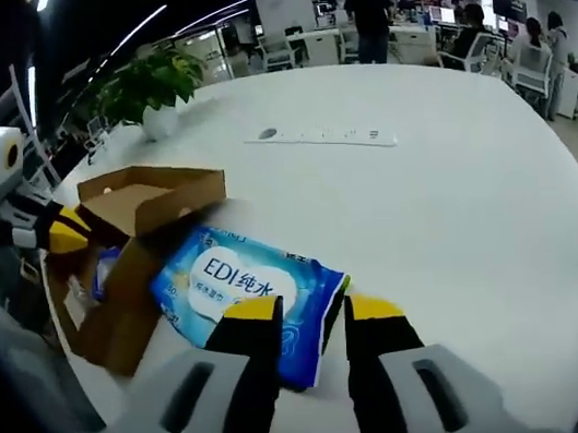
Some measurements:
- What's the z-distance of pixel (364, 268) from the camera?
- 21.5 cm.
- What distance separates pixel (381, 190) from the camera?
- 27.6 cm.
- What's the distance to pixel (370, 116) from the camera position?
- 41.2 cm.
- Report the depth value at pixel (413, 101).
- 42.2 cm.
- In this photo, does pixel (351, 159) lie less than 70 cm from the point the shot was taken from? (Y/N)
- Y.
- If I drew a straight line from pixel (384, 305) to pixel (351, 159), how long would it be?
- 27.8 cm.
